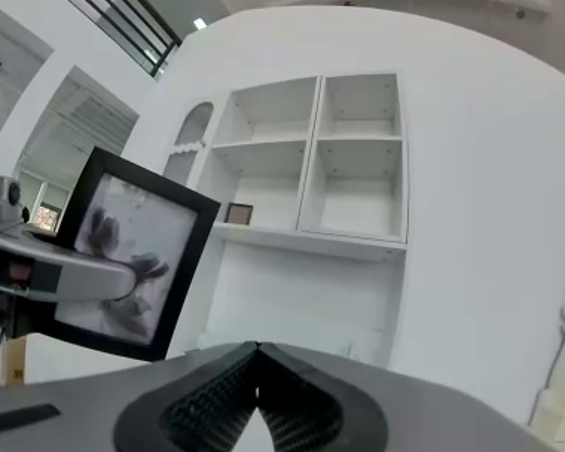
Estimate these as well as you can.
**Question:** Checking: how far is the surface at <318, 82> from my camera right now?
A: 161.9 centimeters
B: 16.9 centimeters
C: 35.9 centimeters
D: 76.3 centimeters
**Answer:** D

**Question:** depth of the surface at <69, 335>
A: 6.4 centimeters
B: 10.8 centimeters
**Answer:** B

**Question:** Less than 6 centimeters between the lens and the surface at <94, 330>?
A: No
B: Yes
**Answer:** A

